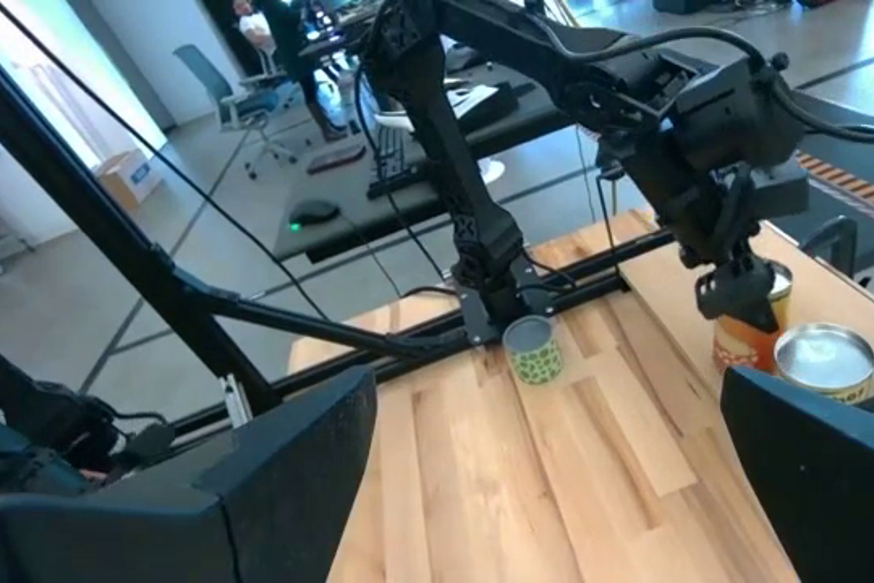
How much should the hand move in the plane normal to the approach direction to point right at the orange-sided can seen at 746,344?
Right by 21.1 cm; down by 15.6 cm.
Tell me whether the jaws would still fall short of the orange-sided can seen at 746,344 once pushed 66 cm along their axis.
Nope.
